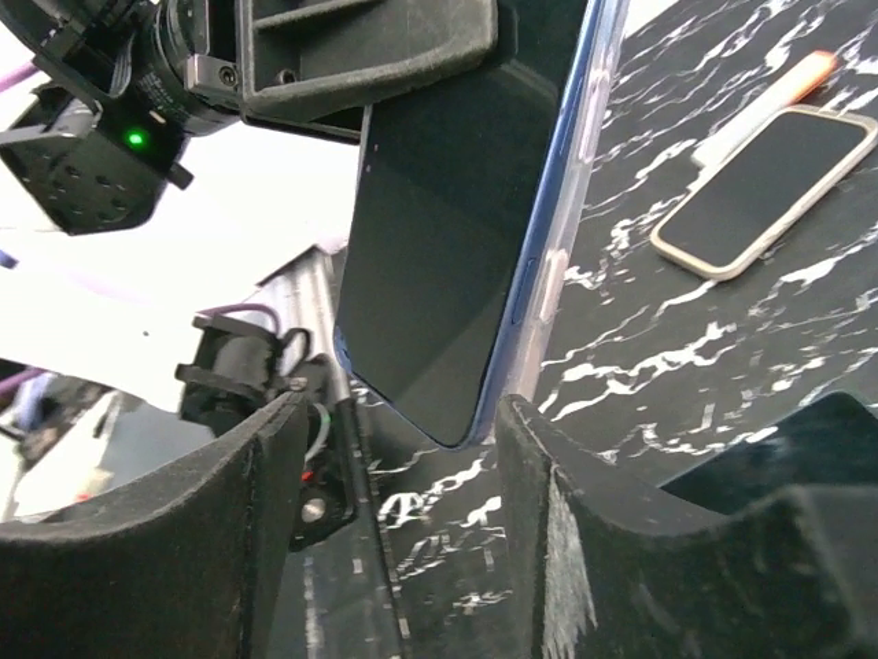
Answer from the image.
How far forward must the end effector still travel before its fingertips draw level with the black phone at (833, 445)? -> The along-axis distance from the fingertips to the black phone at (833, 445) works out to 6.9 centimetres.
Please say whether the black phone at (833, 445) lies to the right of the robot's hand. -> yes
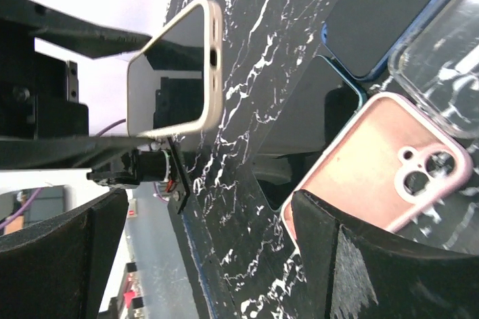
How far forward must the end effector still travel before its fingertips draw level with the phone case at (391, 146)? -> The along-axis distance from the fingertips to the phone case at (391, 146) works out to 5.0 centimetres.
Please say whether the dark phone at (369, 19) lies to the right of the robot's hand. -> yes
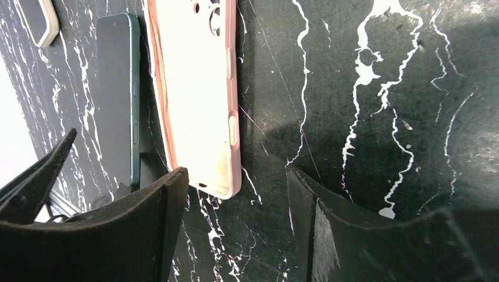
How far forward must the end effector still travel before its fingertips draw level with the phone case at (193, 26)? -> The along-axis distance from the fingertips to the phone case at (193, 26) works out to 8.2 centimetres.
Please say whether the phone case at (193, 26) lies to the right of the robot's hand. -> no
